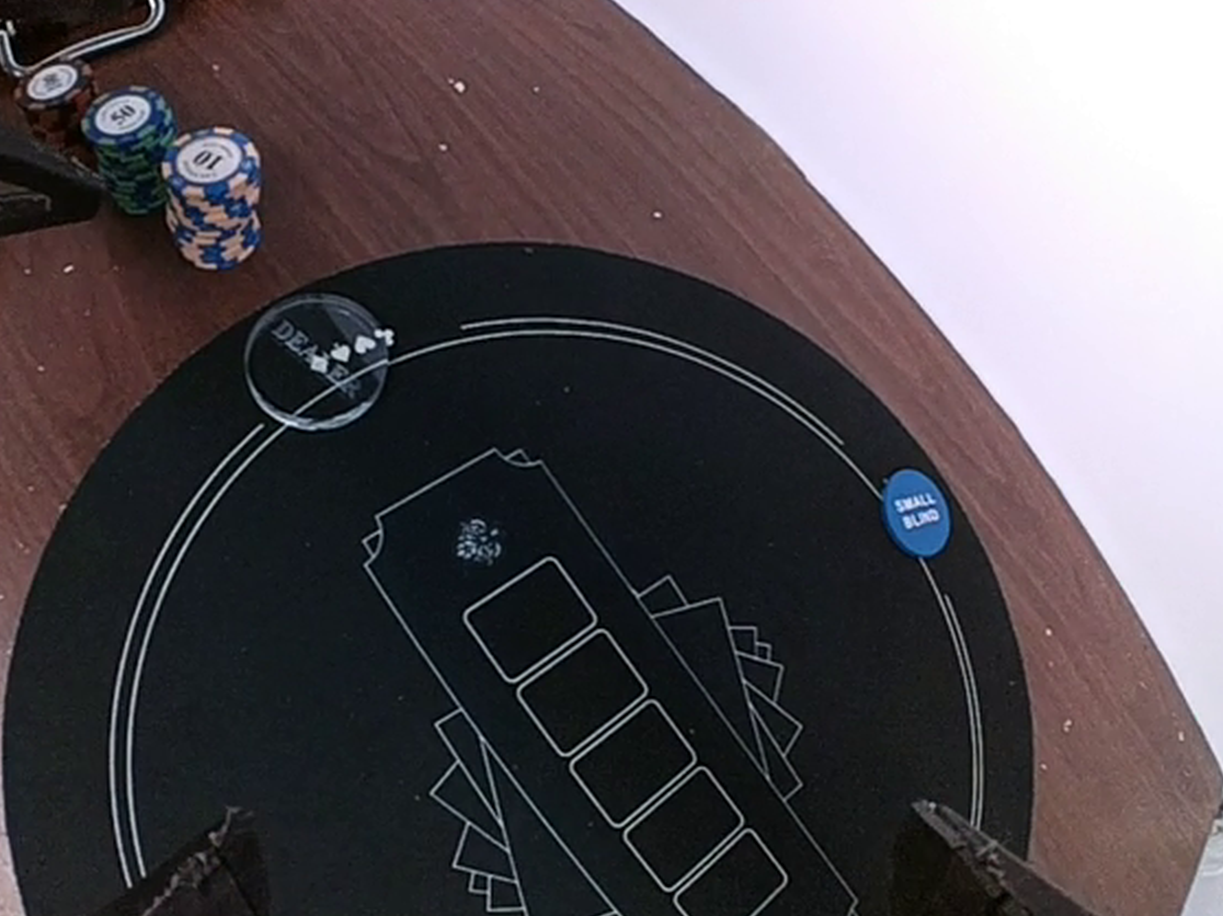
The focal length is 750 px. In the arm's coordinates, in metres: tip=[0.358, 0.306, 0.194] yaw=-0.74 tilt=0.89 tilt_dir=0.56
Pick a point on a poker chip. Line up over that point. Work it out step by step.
Poker chip: at (209, 167)
Spot straight below the gripper: (428, 821)
Offset right in the image ≈ -0.118 m
Offset up in the image ≈ 0.233 m
Image right, in the arm's axes = (cos(yaw), sin(yaw)) = (cos(-0.74), sin(-0.74)) = (0.738, -0.674)
Image up, in the arm's axes = (-sin(yaw), cos(yaw)) = (0.674, 0.738)
Move = offset right × image right + offset up × image up = -0.118 × (0.738, -0.674) + 0.233 × (0.674, 0.738) = (0.070, 0.251) m
Target = tip + move = (0.358, 0.306) + (0.070, 0.251) = (0.428, 0.557) m
Distance to move = √(0.070² + 0.251²) = 0.261 m
Lined up before moving (within 0.02 m)? 0.261 ≥ 0.02, so no
